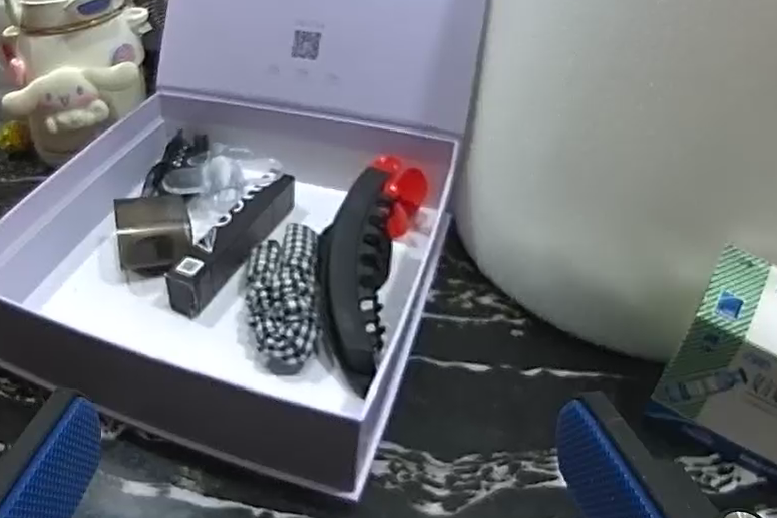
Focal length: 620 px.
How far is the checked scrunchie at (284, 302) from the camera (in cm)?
31.8
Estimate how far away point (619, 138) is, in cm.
26.5
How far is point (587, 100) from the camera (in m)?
0.273
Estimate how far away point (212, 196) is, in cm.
40.4
